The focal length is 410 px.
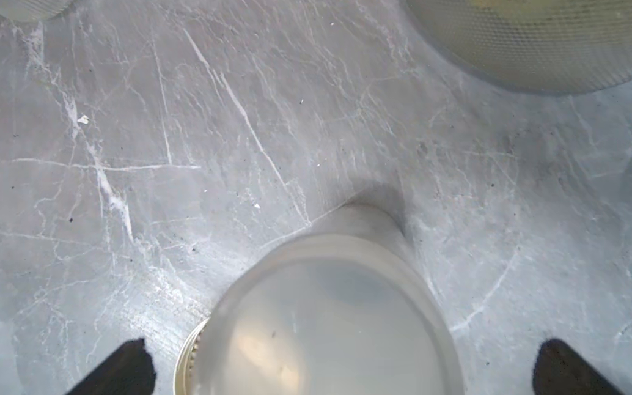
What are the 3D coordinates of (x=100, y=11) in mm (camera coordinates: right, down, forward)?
(-154, -125, 289)

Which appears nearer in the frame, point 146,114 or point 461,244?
point 461,244

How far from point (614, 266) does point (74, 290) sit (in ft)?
1.115

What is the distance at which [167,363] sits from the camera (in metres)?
0.286

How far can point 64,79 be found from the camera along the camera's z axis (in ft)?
0.966

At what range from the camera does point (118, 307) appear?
29.1cm

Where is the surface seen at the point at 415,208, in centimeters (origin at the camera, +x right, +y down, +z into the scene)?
(6.3, 0.5, 25.7)

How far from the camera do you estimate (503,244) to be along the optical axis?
24.9cm

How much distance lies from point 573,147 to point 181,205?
252mm

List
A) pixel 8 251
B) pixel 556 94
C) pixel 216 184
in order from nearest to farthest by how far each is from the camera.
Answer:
pixel 556 94 → pixel 216 184 → pixel 8 251

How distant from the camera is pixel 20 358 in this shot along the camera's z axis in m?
0.304

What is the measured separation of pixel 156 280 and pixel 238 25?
166mm

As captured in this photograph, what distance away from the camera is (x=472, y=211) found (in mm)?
251

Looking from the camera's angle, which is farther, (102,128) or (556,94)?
(102,128)

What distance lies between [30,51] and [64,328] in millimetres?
181

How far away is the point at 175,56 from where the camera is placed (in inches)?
11.02

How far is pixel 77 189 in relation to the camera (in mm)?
294
